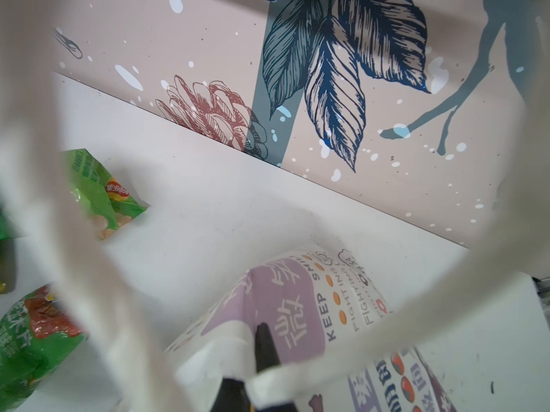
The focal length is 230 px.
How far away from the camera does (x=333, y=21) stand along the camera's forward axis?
31.6 cm

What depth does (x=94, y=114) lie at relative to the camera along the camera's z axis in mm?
449

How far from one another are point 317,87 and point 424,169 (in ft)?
0.748

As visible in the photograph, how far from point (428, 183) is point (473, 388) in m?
0.289

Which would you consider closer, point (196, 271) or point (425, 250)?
point (196, 271)

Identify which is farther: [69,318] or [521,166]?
[521,166]

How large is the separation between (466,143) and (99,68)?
705mm

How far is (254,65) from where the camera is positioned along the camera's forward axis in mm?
382

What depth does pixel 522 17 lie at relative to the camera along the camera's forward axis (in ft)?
0.889

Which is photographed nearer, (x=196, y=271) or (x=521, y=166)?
(x=196, y=271)

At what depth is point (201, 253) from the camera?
0.352 meters

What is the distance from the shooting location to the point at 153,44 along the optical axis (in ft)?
1.321

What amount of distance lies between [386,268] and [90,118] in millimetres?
633

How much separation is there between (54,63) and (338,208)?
710 millimetres

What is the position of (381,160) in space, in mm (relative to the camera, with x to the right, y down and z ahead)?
(190, -77, 437)

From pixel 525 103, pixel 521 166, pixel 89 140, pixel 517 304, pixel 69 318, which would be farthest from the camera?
pixel 517 304

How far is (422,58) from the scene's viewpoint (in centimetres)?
31.9

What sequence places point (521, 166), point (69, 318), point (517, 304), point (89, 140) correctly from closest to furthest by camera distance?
point (69, 318)
point (521, 166)
point (89, 140)
point (517, 304)

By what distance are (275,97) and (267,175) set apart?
137mm

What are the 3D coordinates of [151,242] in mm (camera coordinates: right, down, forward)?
(-192, 53, 342)

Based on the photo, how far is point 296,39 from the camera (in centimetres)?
34.1

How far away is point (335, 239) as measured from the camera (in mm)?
427

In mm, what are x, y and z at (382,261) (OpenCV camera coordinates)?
(186, 91, 425)
